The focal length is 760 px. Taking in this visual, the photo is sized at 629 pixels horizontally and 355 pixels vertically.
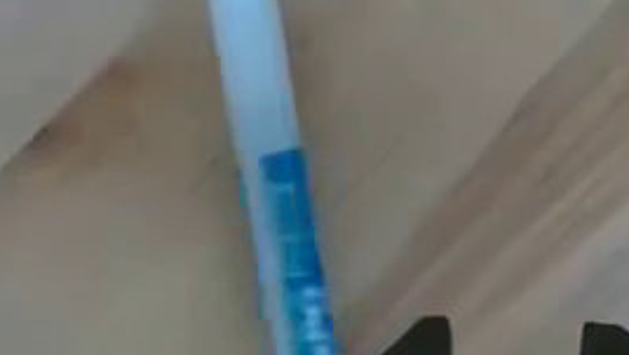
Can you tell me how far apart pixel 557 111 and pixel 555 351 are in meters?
0.048

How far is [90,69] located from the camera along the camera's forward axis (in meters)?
0.120

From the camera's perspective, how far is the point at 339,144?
12.6 centimetres

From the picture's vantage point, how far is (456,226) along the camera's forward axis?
0.132 meters

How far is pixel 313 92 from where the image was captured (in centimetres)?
12.3

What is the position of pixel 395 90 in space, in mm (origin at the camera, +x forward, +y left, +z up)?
(124, -13, 14)

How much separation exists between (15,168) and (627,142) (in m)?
0.100

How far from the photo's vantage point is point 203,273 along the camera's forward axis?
13.1 cm

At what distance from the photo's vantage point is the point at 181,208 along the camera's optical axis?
5.01 inches

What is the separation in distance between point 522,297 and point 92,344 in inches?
2.96

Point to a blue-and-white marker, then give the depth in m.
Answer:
[271, 179], 0.124 m

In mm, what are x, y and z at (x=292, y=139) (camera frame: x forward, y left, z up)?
(123, 3, 6)

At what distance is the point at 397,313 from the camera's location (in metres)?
0.136

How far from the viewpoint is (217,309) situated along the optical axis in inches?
5.23

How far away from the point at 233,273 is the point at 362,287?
0.87 inches
